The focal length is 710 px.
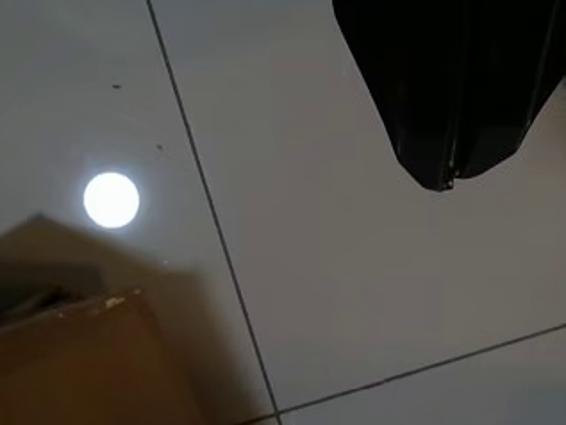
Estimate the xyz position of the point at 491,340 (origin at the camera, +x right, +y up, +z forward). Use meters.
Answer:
(0.180, -0.110, 0.588)

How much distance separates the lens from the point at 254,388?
583mm

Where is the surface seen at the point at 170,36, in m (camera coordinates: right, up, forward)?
(-0.085, 0.135, 0.575)

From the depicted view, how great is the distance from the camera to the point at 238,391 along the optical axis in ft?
1.91

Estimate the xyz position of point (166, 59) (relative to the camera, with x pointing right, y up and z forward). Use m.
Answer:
(-0.088, 0.118, 0.578)

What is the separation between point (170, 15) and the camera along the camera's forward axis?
575 millimetres

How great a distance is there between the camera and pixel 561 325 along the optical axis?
59.2cm

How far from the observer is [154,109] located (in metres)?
0.57

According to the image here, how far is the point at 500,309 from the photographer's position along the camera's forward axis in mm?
588

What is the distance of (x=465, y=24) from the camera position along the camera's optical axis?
7.3 cm

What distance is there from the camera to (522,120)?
3.24 inches

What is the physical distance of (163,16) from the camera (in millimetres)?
575
